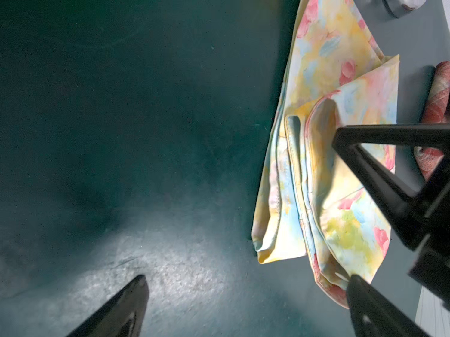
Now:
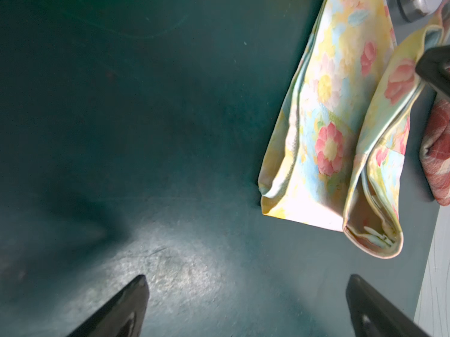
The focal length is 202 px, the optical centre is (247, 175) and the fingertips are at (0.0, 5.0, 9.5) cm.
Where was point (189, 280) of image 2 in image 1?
[161, 290]
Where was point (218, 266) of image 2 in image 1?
[194, 274]
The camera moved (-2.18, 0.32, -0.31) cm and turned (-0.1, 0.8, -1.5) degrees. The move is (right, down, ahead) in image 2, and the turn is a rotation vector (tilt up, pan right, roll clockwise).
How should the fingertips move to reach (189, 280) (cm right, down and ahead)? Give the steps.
In image 1: (161, 290)
Lens distortion: small
Without the rotation = (161, 290) rotated by (0.1, -0.8, 1.5) degrees = (155, 288)
Shift in x = 155 − 189 = -34 px
Pixels from centre = 155 − 247 = -92 px
Depth = (focal length × move right − pixels from centre × move ahead) ÷ shift = (202 × (-2.18) − (-92) × (-0.31)) ÷ (-34) = (-440.36 − 28.52) ÷ (-34) = -468.88 ÷ (-34) = 13.8 cm
Right of the camera ≈ -4.0 cm
Down from the camera ≈ 6.8 cm
From the fingertips = (right, down, depth) − fingertips = (-4.0, 6.8, 13.8) − (0.0, 5.0, 9.5) = (-4.0, 1.8, 4.3) cm
Between the fingers? no
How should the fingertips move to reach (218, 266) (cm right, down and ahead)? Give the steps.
In image 1: (194, 274)
Lens distortion: small
Without the rotation = (194, 274) rotated by (0.1, -0.8, 1.5) degrees = (188, 272)
Shift in x = 188 − 218 = -30 px
Pixels from centre = 188 − 247 = -59 px
Depth = (focal length × move right − pixels from centre × move ahead) ÷ shift = (202 × (-2.18) − (-59) × (-0.31)) ÷ (-30) = (-440.36 − 18.29) ÷ (-30) = -458.65 ÷ (-30) = 15.3 cm
Right of the camera ≈ -2.2 cm
Down from the camera ≈ 6.5 cm
From the fingertips = (right, down, depth) − fingertips = (-2.2, 6.5, 15.3) − (0.0, 5.0, 9.5) = (-2.2, 1.5, 5.8) cm
Between the fingers? no
